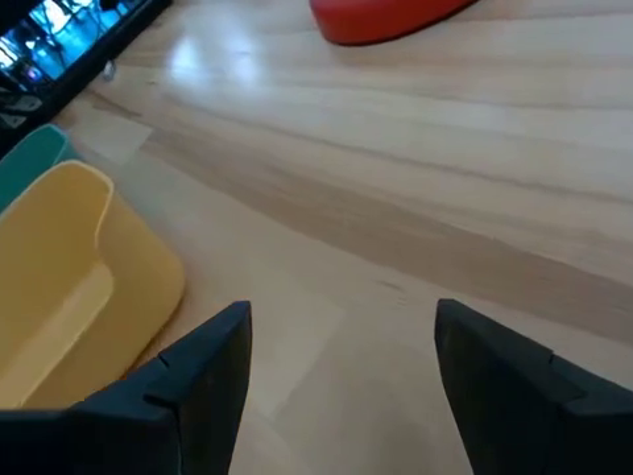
- How far from point (100, 60) is point (285, 190), in centimeters? Return JSON.
- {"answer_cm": 51.4}
- At what distance from the camera does point (338, 368) appear, in centimeters? Return JSON.
- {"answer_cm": 14.4}
- dist point (152, 129) to point (264, 141), in centimeters? Return JSON.
- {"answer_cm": 15.1}
- What is the depth value of point (264, 141), in centimeters? Return JSON.
- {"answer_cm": 25.5}
- How far from the camera would you say point (285, 190) is, in centimeters? Return JSON.
- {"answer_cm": 21.7}
- How far away from the viewer does point (100, 60) sit, in centimeters? Return JSON.
- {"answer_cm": 58.2}
